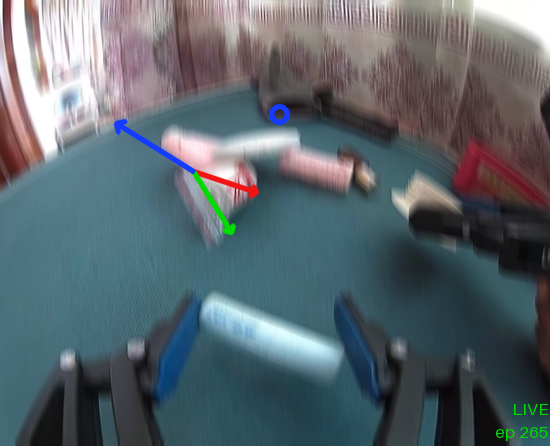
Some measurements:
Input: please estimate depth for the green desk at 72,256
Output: Around 17.0 cm
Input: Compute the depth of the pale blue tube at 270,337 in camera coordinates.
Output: Around 9.9 cm
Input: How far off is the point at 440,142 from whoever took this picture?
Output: Around 32.4 cm
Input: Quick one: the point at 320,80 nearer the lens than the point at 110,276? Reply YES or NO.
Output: NO
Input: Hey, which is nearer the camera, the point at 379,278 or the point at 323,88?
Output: The point at 379,278
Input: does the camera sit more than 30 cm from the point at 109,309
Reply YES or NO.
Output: NO
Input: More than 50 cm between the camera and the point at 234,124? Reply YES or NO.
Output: NO
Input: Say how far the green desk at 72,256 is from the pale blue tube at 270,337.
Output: Around 19.5 cm
